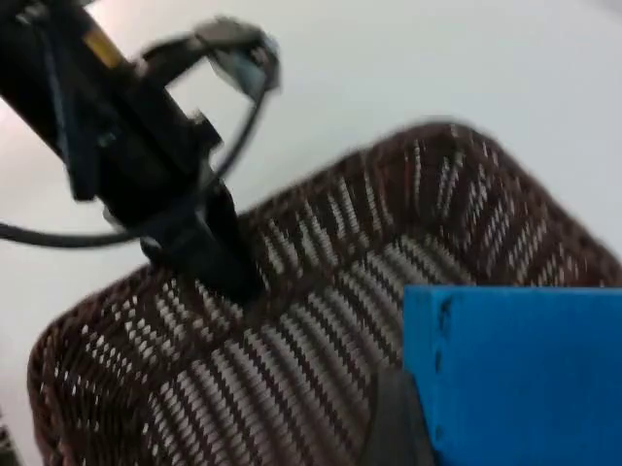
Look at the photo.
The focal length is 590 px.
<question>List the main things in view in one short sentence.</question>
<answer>A brown woven basket, a blue block, a black robot arm with a cable, and a pale surface are in view.</answer>
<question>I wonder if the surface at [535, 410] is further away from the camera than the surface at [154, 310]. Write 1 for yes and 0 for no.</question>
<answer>0</answer>
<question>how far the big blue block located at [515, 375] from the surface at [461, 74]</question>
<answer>Around 57.3 cm.</answer>
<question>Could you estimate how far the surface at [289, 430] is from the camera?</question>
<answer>Around 40.3 cm.</answer>
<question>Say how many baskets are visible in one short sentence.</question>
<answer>There is one basket visible.</answer>
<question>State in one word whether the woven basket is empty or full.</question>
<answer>Empty</answer>
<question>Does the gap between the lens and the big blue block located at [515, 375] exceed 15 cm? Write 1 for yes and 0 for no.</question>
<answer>0</answer>
